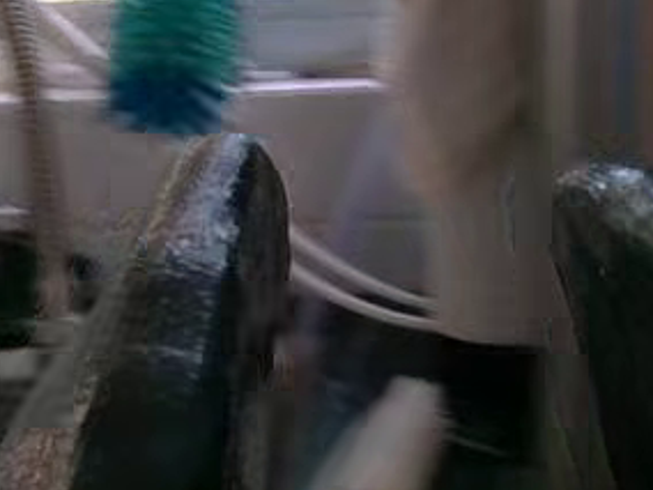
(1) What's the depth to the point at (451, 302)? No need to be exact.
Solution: 36 cm.
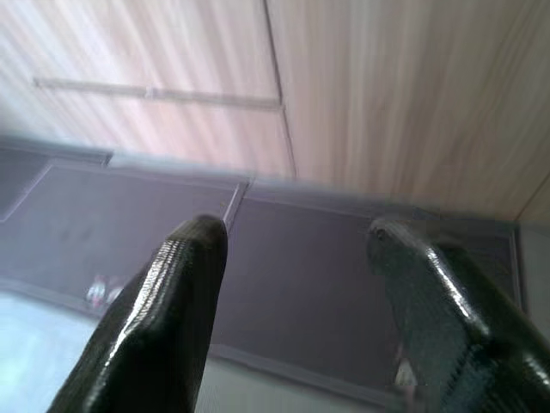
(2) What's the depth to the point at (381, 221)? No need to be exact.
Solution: 9 cm.
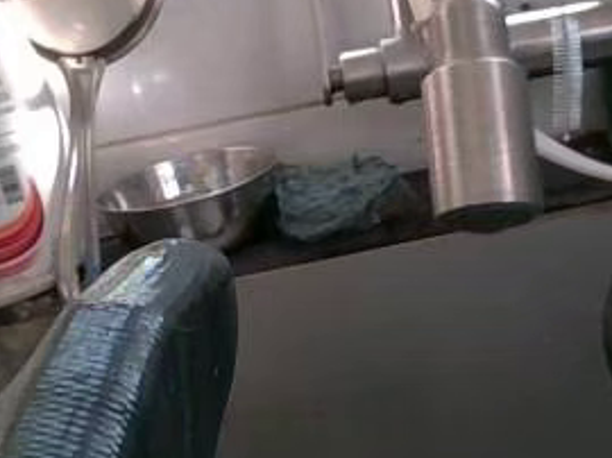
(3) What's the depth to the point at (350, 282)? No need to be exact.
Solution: 40 cm.
